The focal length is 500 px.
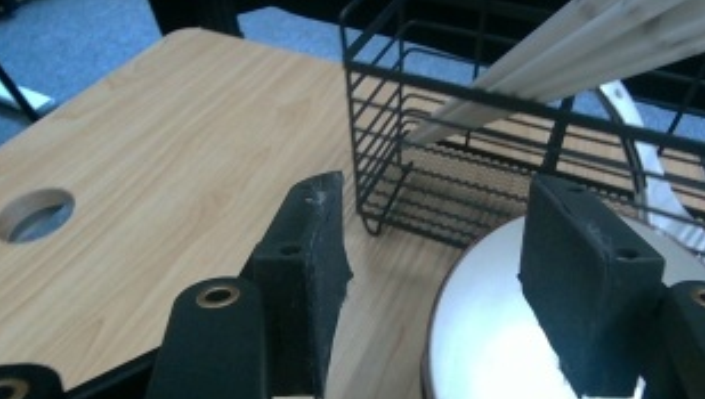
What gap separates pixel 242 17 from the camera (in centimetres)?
181.9

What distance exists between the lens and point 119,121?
41.3 centimetres

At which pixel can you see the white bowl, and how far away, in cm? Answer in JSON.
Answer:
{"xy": [512, 379], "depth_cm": 15.9}

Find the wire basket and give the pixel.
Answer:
(592, 169)

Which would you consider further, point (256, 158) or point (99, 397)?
point (256, 158)

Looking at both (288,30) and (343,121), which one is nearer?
(343,121)

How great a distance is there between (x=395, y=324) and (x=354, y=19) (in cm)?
123.0

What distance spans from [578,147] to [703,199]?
3.56 inches

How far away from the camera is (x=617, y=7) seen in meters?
0.129

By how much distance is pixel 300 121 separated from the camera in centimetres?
40.1

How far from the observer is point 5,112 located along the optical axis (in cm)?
148.1

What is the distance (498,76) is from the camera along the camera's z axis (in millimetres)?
197

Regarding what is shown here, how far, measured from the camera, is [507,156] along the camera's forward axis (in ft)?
1.173

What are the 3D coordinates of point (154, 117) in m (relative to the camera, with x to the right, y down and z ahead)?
(-0.161, -0.067, 0.416)

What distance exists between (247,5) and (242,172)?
4.030 ft

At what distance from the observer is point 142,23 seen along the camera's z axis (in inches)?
71.45

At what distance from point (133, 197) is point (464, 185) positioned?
228 mm

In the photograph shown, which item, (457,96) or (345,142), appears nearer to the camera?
(457,96)

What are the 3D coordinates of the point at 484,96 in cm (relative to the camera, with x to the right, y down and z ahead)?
(5.4, -4.2, 19.8)
